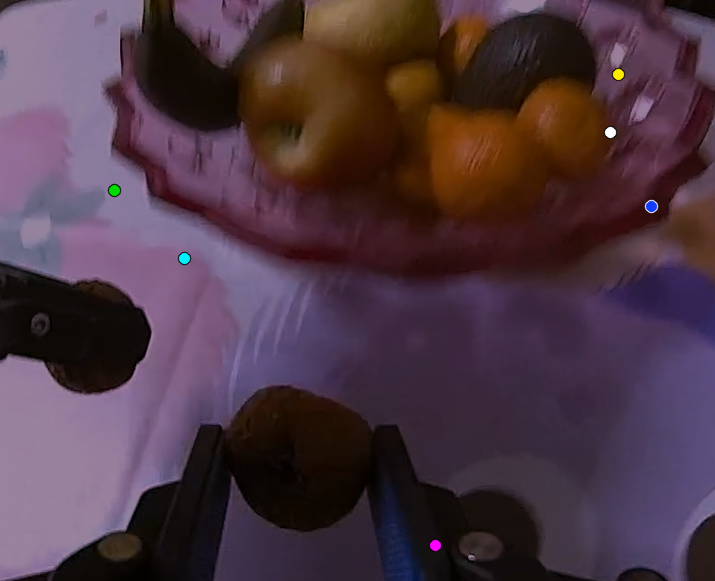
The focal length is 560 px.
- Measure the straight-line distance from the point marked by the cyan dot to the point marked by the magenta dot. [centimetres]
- 20.7cm
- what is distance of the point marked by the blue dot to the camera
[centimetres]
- 16.6cm
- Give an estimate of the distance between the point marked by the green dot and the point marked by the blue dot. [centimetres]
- 26.0cm
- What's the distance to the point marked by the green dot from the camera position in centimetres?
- 28.2cm
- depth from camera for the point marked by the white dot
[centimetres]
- 21.0cm
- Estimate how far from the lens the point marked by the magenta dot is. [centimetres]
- 8.0cm
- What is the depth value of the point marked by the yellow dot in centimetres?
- 24.6cm
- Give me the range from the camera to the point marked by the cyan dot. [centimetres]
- 25.6cm
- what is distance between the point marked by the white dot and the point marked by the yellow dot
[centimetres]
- 6.3cm
